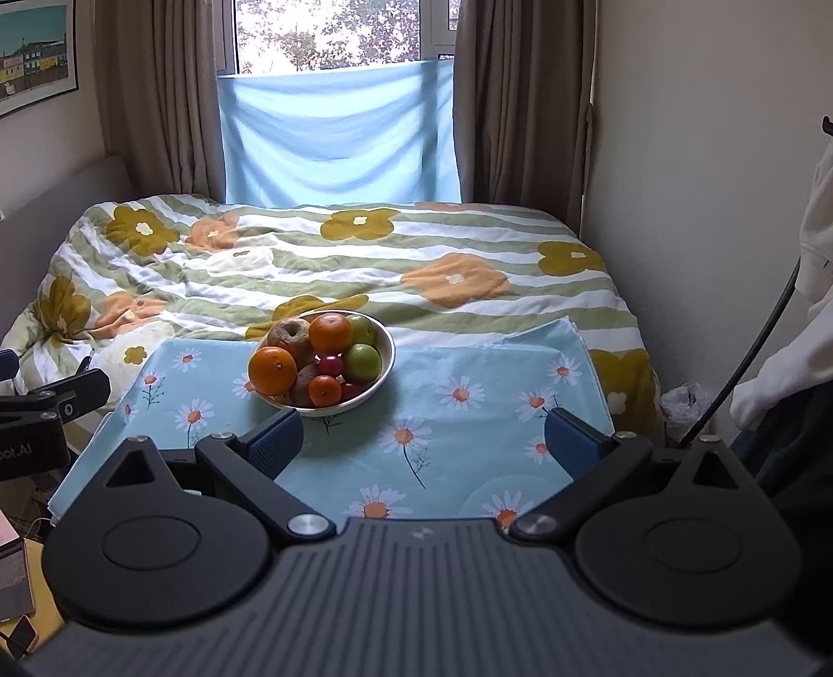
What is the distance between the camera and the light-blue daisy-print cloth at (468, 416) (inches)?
18.2 in
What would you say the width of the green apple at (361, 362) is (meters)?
0.047 m
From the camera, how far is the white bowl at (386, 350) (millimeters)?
527 mm
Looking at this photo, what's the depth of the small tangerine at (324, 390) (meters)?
0.432 m
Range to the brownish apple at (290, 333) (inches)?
19.8 in
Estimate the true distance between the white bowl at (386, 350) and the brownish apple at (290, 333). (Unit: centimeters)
13.3 cm
